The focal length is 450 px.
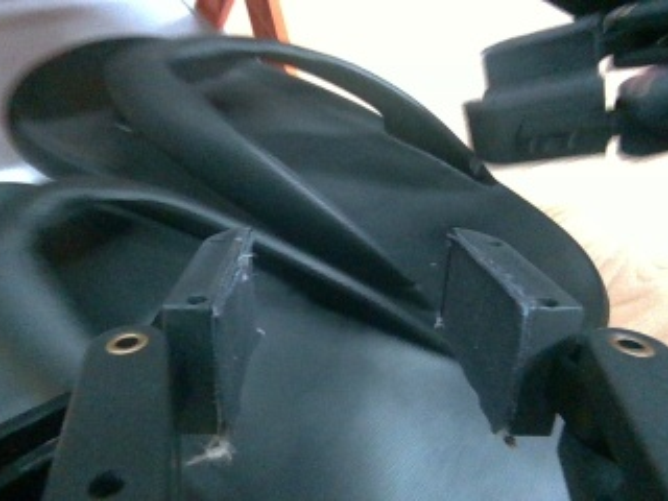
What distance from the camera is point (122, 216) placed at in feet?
0.616

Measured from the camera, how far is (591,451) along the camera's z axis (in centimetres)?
6.4

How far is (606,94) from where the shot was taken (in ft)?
0.425

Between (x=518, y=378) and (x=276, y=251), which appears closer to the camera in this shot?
(x=518, y=378)

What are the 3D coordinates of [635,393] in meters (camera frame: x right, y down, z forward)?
(0.038, 0.018, 0.059)

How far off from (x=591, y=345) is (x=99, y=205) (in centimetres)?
18.1

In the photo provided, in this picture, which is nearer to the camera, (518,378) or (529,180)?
(518,378)

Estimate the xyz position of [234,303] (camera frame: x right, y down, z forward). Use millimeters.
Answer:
(-18, 10, 83)

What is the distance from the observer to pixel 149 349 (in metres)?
0.066

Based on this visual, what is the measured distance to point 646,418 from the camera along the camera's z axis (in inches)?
2.16

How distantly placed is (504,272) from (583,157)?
81mm

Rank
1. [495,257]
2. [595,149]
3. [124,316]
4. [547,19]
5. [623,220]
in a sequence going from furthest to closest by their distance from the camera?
1. [547,19]
2. [623,220]
3. [124,316]
4. [595,149]
5. [495,257]

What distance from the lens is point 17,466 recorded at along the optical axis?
0.192ft

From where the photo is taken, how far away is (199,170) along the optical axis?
7.11 inches

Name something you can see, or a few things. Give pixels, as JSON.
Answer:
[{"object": "grey footbed", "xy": [368, 416]}]

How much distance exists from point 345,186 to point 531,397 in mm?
155

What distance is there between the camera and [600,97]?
0.427 feet

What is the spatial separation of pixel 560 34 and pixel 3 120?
268mm
